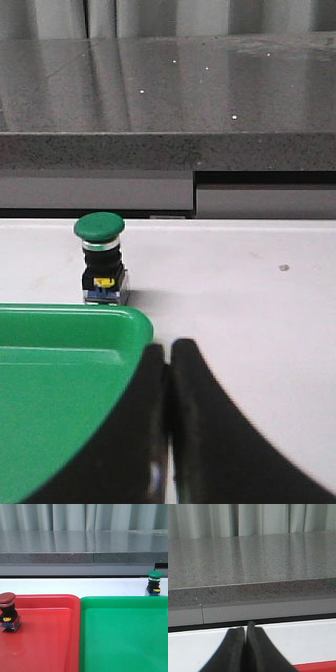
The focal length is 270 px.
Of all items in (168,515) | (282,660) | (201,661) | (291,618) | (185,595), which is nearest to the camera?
(282,660)

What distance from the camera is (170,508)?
1031mm

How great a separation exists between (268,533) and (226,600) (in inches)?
22.92

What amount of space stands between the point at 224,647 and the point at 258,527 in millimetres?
1010

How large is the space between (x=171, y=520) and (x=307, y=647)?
79.0cm

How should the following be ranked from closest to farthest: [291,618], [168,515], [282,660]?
[282,660], [291,618], [168,515]

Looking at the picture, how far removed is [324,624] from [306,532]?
605mm

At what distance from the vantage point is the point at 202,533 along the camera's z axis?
1.064 meters

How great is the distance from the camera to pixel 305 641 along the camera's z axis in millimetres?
515

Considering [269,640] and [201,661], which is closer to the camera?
[269,640]

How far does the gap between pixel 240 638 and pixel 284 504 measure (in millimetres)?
983

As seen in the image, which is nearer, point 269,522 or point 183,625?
point 183,625

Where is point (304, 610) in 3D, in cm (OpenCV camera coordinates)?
(11.6, 4.8, 59.3)

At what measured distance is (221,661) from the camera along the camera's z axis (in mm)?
89

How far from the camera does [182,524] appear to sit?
1.059 meters

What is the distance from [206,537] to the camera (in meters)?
1.088

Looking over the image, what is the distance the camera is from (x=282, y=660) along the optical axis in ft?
0.293

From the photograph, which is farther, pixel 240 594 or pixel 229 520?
pixel 229 520

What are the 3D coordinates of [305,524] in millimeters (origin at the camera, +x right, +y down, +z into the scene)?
(214, -256, 1082)

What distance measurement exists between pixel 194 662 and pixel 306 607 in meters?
0.268

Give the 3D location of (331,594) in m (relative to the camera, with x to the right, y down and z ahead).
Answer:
(0.168, 0.013, 0.574)

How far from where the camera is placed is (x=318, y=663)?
39.8cm

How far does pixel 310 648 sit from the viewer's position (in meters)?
0.491
